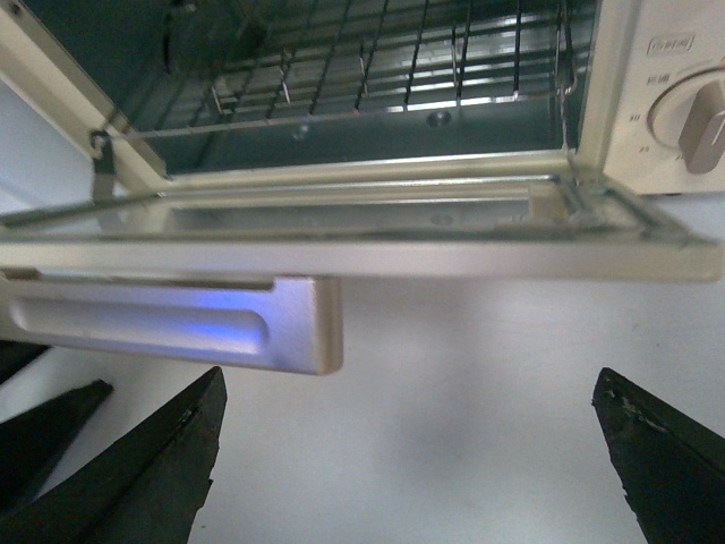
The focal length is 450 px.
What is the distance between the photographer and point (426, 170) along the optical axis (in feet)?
0.786

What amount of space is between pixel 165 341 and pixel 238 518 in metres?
0.118

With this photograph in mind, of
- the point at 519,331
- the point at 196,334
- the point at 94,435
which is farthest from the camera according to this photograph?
the point at 94,435

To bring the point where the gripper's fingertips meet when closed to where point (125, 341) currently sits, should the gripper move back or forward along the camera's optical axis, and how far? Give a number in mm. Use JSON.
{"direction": "forward", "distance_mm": 58}

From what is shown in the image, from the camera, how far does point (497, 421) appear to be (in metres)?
0.212

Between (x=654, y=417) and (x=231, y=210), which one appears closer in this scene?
(x=654, y=417)

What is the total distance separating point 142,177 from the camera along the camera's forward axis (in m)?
0.291

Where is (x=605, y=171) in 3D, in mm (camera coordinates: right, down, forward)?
(115, -50, 213)

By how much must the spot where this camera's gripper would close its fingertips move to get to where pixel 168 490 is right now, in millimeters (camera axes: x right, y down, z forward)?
(-41, 14, -25)

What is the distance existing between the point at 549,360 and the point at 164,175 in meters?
0.257

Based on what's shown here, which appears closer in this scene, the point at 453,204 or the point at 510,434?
the point at 510,434

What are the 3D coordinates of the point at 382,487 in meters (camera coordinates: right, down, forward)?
(0.009, 0.098, 0.210)

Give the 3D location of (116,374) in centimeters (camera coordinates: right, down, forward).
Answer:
(-15.9, 6.3, 28.8)

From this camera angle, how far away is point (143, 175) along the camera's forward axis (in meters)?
0.289

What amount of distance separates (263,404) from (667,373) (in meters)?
0.200

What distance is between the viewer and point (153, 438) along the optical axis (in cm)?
7.5

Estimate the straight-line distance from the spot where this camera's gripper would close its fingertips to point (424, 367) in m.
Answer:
0.139

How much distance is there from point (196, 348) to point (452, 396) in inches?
5.09

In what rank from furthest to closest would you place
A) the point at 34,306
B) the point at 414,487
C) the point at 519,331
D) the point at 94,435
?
the point at 94,435
the point at 519,331
the point at 414,487
the point at 34,306

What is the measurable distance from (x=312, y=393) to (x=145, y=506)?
176mm

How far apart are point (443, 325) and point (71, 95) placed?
9.51 inches

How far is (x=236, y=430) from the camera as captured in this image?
24.5cm

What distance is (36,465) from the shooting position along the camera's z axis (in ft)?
0.822

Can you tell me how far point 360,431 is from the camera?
0.742 feet

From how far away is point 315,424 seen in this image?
234 millimetres

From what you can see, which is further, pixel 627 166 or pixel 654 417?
pixel 627 166

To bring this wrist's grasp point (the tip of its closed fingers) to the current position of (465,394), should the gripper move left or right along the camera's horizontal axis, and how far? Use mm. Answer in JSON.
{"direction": "right", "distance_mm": 42}
